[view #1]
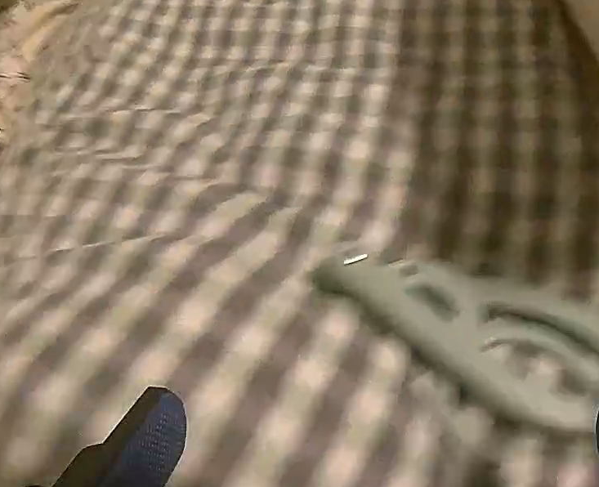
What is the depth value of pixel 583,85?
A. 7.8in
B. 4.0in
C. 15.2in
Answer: A. 7.8in
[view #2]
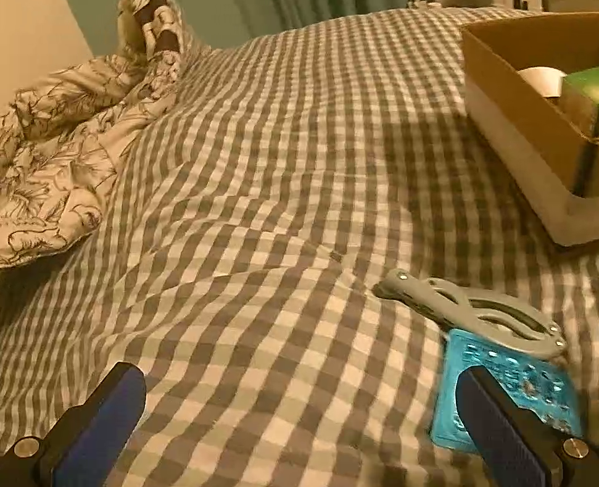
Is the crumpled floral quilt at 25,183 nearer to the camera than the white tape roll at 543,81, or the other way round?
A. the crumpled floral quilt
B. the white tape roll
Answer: B. the white tape roll
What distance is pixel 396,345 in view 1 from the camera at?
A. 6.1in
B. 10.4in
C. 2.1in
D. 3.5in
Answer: A. 6.1in
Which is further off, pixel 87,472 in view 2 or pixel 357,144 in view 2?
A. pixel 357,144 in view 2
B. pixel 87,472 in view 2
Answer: A. pixel 357,144 in view 2
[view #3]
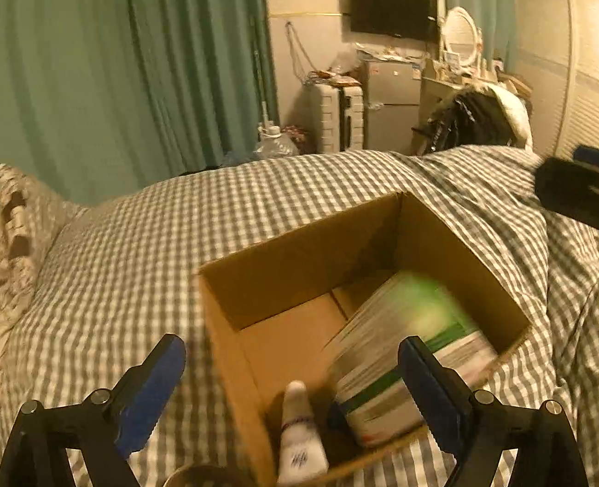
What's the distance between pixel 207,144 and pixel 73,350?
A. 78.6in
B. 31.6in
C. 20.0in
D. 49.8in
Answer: A. 78.6in
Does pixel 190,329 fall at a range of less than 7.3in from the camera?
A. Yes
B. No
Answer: B. No
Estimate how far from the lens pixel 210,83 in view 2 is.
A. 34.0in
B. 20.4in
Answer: B. 20.4in
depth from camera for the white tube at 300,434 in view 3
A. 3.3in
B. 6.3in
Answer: B. 6.3in
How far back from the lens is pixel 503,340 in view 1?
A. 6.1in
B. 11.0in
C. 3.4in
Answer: A. 6.1in
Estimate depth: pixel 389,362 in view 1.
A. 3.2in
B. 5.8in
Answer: B. 5.8in
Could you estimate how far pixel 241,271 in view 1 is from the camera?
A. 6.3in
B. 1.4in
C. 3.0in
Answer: A. 6.3in
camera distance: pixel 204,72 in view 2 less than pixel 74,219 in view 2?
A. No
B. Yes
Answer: A. No
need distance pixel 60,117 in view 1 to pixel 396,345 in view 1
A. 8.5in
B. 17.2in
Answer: A. 8.5in
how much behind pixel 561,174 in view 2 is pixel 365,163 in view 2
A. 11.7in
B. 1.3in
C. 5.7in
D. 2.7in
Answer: C. 5.7in
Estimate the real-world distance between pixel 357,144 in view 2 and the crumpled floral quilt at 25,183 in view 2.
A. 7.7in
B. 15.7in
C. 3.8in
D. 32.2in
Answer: B. 15.7in
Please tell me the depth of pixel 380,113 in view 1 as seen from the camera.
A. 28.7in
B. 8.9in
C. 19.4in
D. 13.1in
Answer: B. 8.9in
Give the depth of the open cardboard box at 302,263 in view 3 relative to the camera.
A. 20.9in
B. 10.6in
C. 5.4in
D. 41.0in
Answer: B. 10.6in
